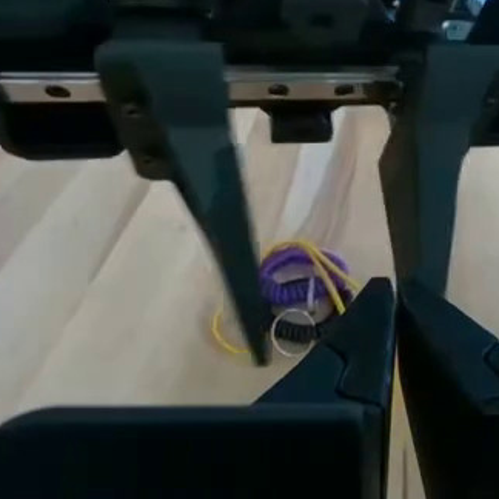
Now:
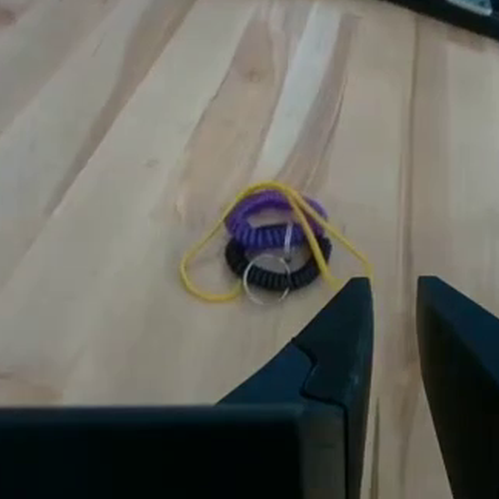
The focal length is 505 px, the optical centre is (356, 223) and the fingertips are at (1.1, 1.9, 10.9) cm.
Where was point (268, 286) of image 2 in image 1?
[295, 338]
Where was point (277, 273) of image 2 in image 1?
[303, 325]
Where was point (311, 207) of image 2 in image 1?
[331, 261]
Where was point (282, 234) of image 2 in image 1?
[305, 289]
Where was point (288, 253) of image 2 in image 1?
[312, 306]
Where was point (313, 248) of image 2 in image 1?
[335, 300]
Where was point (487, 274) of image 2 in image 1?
out of view
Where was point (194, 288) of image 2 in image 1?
[226, 343]
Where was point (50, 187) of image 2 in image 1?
[92, 256]
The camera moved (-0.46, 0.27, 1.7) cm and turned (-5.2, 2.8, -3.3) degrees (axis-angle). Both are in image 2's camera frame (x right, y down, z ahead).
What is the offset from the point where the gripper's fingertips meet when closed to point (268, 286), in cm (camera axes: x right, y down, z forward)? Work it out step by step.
Match in image 1: (295, 338)
Lens distortion: small
With the camera's turn undone = (295, 338) rotated by (5.2, -2.8, 3.3) degrees = (266, 287)
Shift in x = 266 − 268 = -2 px, too small to triangulate
Depth by eye ≈ 25.3 cm
Right of the camera = (x − centre x) × depth ÷ focal length = (268 − 356) × 25.3 ÷ 505 = -4.4 cm
Down from the camera = (y − centre y) × depth ÷ focal length = (286 − 223) × 25.3 ÷ 505 = 3.2 cm
Offset = (right, down, depth) − fingertips = (-4.4, 3.2, 25.3) − (1.1, 1.9, 10.9) = (-5.5, 1.3, 14.4) cm
If I closed now, would that point be between the fingertips? no
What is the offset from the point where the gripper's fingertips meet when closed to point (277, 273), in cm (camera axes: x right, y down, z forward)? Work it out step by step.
Match in image 1: (303, 325)
Lens distortion: small
With the camera's turn undone = (303, 325) rotated by (5.2, -2.8, 3.3) degrees = (274, 275)
Shift in x = 274 − 277 = -3 px, too small to triangulate
Depth by eye ≈ 25.5 cm
Right of the camera = (x − centre x) × depth ÷ focal length = (277 − 356) × 25.5 ÷ 505 = -4.0 cm
Down from the camera = (y − centre y) × depth ÷ focal length = (273 − 223) × 25.5 ÷ 505 = 2.5 cm
Offset = (right, down, depth) − fingertips = (-4.0, 2.5, 25.5) − (1.1, 1.9, 10.9) = (-5.1, 0.6, 14.6) cm
If I closed now, would that point be between the fingertips? no
